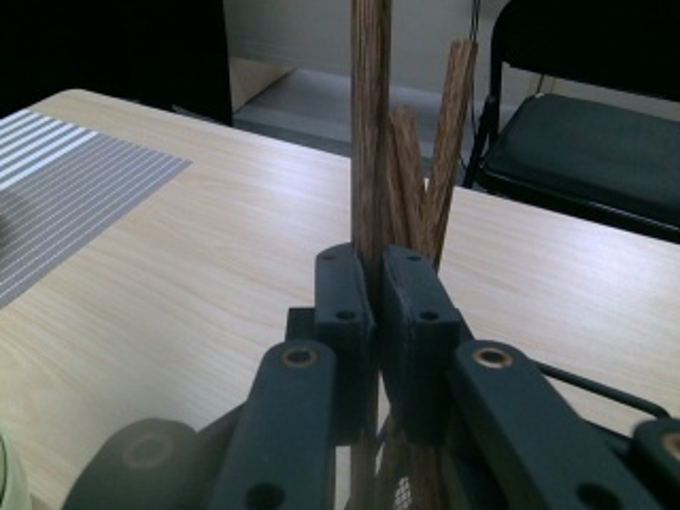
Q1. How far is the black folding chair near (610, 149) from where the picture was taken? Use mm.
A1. Roughly 922 mm from the viewpoint.

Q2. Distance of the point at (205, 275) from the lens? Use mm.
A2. Depth: 377 mm.

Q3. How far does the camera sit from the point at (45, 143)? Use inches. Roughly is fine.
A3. About 21 in.

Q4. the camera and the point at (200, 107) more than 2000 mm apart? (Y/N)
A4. N

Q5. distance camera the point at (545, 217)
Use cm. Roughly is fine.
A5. Roughly 42 cm.

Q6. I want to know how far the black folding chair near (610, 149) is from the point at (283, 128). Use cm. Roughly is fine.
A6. ~125 cm

